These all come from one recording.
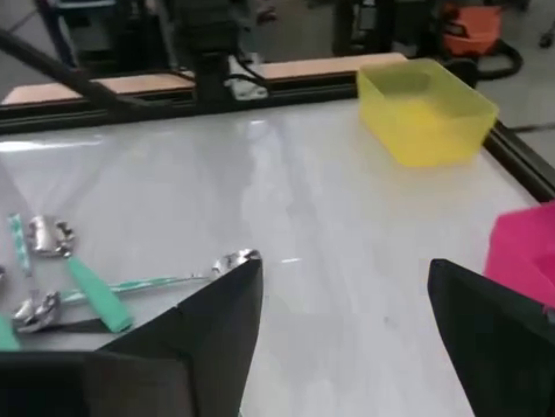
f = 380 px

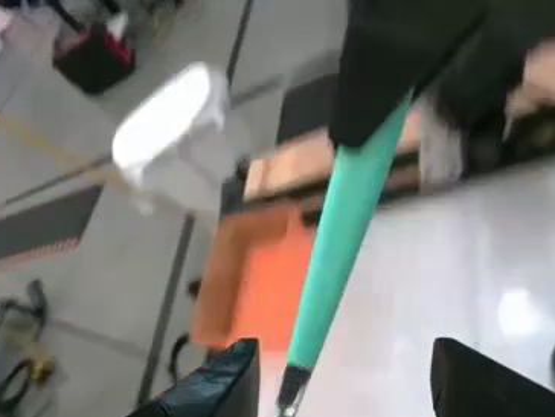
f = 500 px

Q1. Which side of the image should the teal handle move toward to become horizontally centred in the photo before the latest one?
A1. right

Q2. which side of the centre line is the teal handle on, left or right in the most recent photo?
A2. right

